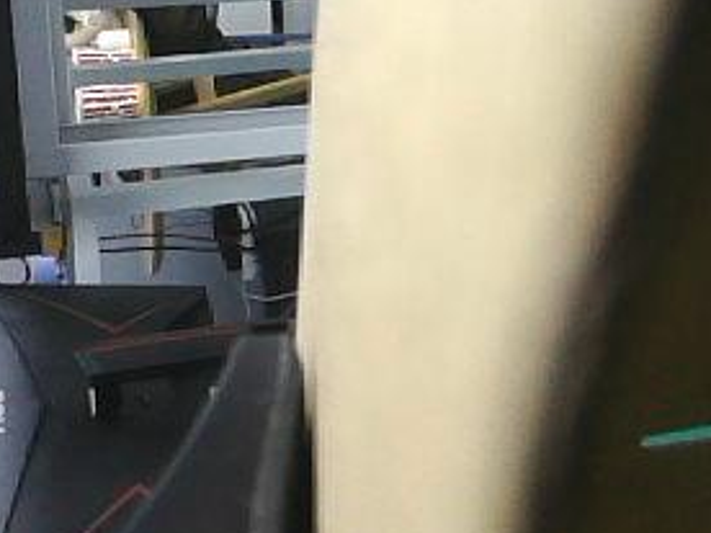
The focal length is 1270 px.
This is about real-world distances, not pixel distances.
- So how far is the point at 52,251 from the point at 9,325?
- Roughly 334 millimeters.
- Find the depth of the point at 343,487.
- It's 99 millimeters away.
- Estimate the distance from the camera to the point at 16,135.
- Maybe 1747 millimeters.
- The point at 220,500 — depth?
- The depth is 89 millimeters.
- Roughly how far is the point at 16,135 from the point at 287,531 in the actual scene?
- I get 1733 millimeters.
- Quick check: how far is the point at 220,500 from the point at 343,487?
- approx 13 millimeters
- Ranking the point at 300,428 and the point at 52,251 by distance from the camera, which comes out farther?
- It's the point at 52,251.
